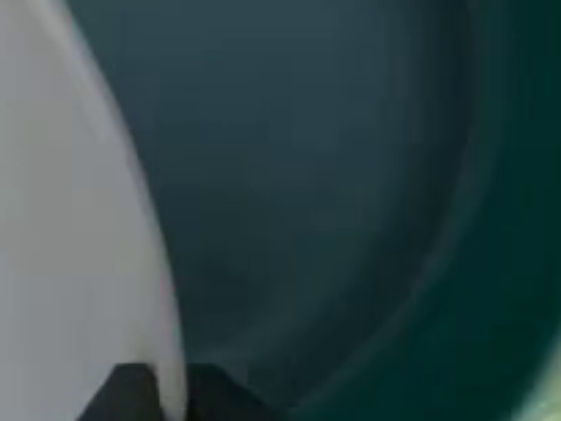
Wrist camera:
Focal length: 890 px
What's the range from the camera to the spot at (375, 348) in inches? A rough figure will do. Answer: 9 in
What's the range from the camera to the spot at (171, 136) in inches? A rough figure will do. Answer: 10 in
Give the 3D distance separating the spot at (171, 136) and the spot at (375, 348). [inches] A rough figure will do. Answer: 3 in
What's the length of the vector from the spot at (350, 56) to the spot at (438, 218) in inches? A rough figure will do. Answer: 2 in
